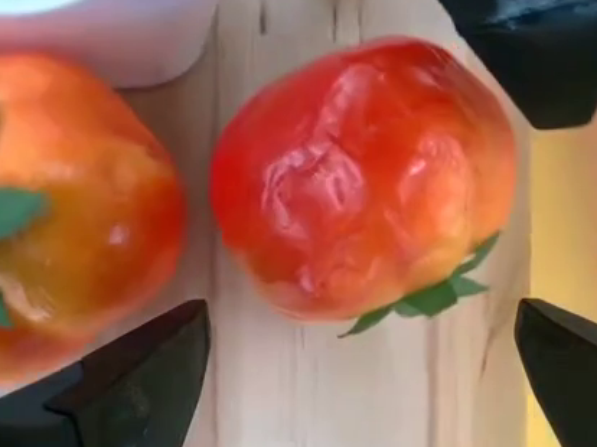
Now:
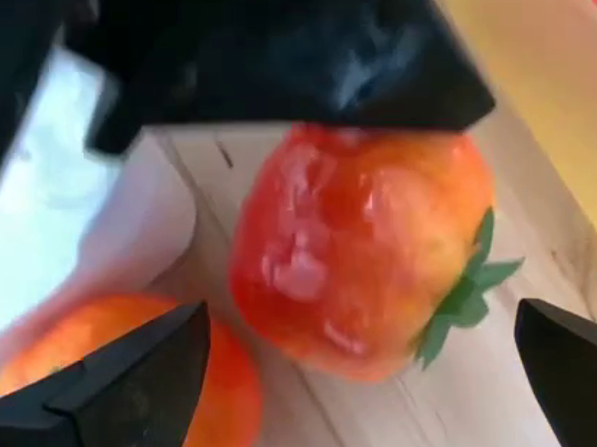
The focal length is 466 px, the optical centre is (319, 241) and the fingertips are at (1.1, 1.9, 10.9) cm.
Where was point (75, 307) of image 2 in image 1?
[33, 49]
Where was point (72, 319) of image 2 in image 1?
[25, 57]
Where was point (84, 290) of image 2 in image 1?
[54, 37]
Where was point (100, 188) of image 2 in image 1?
out of view
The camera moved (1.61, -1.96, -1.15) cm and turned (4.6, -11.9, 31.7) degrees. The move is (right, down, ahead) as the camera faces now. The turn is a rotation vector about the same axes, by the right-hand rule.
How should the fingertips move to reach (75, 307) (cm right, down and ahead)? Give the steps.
Match in image 1: (33, 49)
Lens distortion: small
With the camera's turn undone = (33, 49) rotated by (-4.6, 11.9, -31.7) degrees = (112, 239)
Disparity in y = 239 − 307 = -68 px
Pixels from centre = 239 − 241 = -2 px
Depth = (focal length × move down − pixels from centre × move ahead) ÷ disparity = (466 × (-1.96) − (-2) × (-1.15)) ÷ (-68) = (-913.36 − 2.3) ÷ (-68) = -915.66 ÷ (-68) = 13.5 cm
Right of the camera = (x − centre x) × depth ÷ focal length = (75 − 319) × 13.5 ÷ 466 = -7.1 cm
Down from the camera = (y − centre y) × depth ÷ focal length = (307 − 241) × 13.5 ÷ 466 = 1.9 cm
Offset = (right, down, depth) − fingertips = (-7.1, 1.9, 13.5) − (1.1, 1.9, 10.9) = (-8.2, 0.0, 2.6) cm
Would closing now pinch that exact spot? no
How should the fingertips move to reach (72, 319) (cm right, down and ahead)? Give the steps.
Match in image 1: (25, 57)
Lens distortion: small
With the camera's turn undone = (25, 57) rotated by (-4.6, 11.9, -31.7) degrees = (110, 249)
Disparity in y = 249 − 319 = -70 px
Pixels from centre = 249 − 241 = 8 px
Depth = (focal length × move down − pixels from centre × move ahead) ÷ disparity = (466 × (-1.96) − 8 × (-1.15)) ÷ (-70) = (-913.36 − (-9.2)) ÷ (-70) = -904.16 ÷ (-70) = 12.9 cm
Right of the camera = (x − centre x) × depth ÷ focal length = (72 − 319) × 12.9 ÷ 466 = -6.8 cm
Down from the camera = (y − centre y) × depth ÷ focal length = (319 − 241) × 12.9 ÷ 466 = 2.2 cm
Offset = (right, down, depth) − fingertips = (-6.8, 2.2, 12.9) − (1.1, 1.9, 10.9) = (-7.9, 0.3, 2.0) cm
Would closing now pinch that exact spot? no
